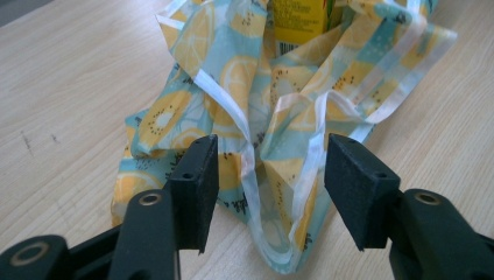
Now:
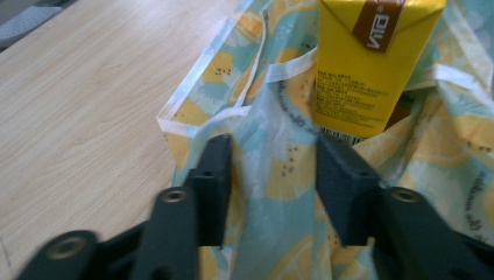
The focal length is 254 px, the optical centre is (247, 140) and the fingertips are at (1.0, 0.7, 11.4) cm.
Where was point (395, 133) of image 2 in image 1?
[330, 36]
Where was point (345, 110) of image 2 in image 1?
[293, 17]
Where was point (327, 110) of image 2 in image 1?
[282, 21]
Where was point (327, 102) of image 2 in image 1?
[280, 12]
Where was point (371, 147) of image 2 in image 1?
[309, 46]
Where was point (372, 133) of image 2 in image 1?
[312, 37]
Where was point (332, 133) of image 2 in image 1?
[288, 47]
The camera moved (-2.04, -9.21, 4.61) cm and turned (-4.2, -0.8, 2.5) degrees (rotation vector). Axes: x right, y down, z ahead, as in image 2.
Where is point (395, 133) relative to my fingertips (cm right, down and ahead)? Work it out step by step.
In image 1: (330, 36)
Lens distortion: small
With the camera's turn undone = (330, 36) rotated by (4.2, 0.8, -2.5) degrees = (332, 9)
Disparity in y = 9 − 133 = -124 px
Pixels from centre = 9 − 140 = -131 px
Depth = (focal length × move down − pixels from centre × move ahead) / disparity = (254 × (-9.21) − (-131) × 4.61) / (-124) = (-2339.34 − (-603.91)) / (-124) = -1735.43 / (-124) = 14.0 cm
Right of the camera = (x − centre x) × depth / focal length = (395 − 247) × 14.0 / 254 = 8.2 cm
Down from the camera = (y − centre y) × depth / focal length = (133 − 140) × 14.0 / 254 = -0.4 cm
Offset = (right, down, depth) − fingertips = (8.2, -0.4, 14.0) − (1.0, 0.7, 11.4) = (7.2, -1.1, 2.6) cm
Between the fingers? no
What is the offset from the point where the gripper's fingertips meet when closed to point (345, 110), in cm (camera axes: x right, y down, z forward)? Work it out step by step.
In image 1: (293, 17)
Lens distortion: small
With the camera's turn undone = (293, 17) rotated by (4.2, 0.8, -2.5) degrees = (293, -9)
Disparity in y = -9 − 110 = -119 px
Pixels from centre = -9 − 140 = -149 px
Depth = (focal length × move down − pixels from centre × move ahead) / disparity = (254 × (-9.21) − (-149) × 4.61) / (-119) = (-2339.34 − (-686.89)) / (-119) = -1652.45 / (-119) = 13.9 cm
Right of the camera = (x − centre x) × depth / focal length = (345 − 247) × 13.9 / 254 = 5.4 cm
Down from the camera = (y − centre y) × depth / focal length = (110 − 140) × 13.9 / 254 = -1.6 cm
Offset = (right, down, depth) − fingertips = (5.4, -1.6, 13.9) − (1.0, 0.7, 11.4) = (4.4, -2.3, 2.5) cm
Between the fingers? no
